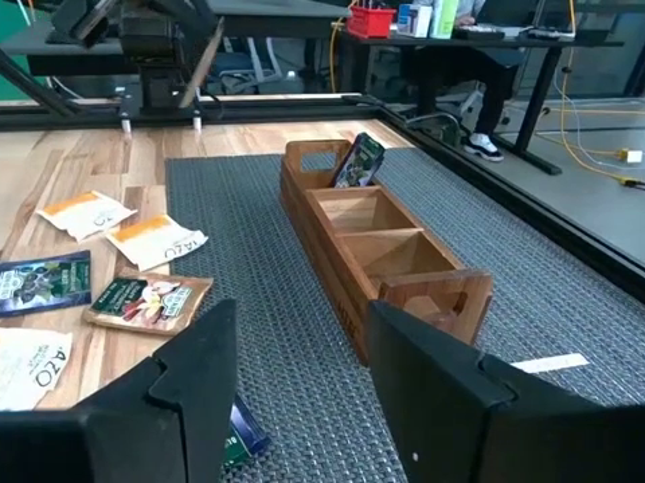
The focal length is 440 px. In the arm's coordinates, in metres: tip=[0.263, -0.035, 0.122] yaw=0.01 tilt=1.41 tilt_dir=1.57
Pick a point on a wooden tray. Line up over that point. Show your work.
Wooden tray: pixel (380, 259)
Going straight down, the gripper lands: below the image
Offset right in the image ≈ 0.079 m
Offset up in the image ≈ 0.199 m
Image right, in the arm's axes = (cos(yaw), sin(yaw)) = (cos(0.01), sin(0.01)) = (1.000, 0.010)
Image up, in the arm's axes = (-sin(yaw), cos(yaw)) = (-0.010, 1.000)
Move = offset right * image right + offset up * image up = 0.079 * (1.000, 0.010) + 0.199 * (-0.010, 1.000) = (0.077, 0.200) m
Target = tip + move = (0.263, -0.035) + (0.077, 0.200) = (0.340, 0.165) m
Distance to move = sqrt(0.077^2 + 0.200^2) = 0.214 m
Lined up before moving (within 0.02 m)? 0.214 >= 0.02, so no
